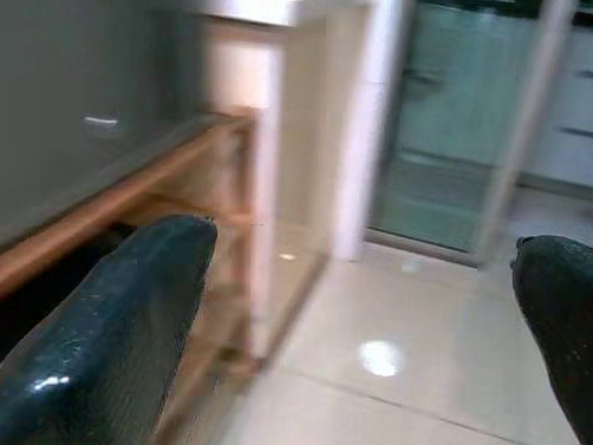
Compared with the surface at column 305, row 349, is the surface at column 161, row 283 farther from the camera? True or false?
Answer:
False
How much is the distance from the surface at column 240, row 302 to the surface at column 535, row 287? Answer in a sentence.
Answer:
They're about 82.0 centimeters apart.
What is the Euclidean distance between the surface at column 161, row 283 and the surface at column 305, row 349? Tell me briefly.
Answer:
106.6 centimeters or so.
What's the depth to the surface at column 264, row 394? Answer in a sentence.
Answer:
The surface at column 264, row 394 sits about 100.2 centimeters away.
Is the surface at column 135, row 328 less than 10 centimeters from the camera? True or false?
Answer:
True
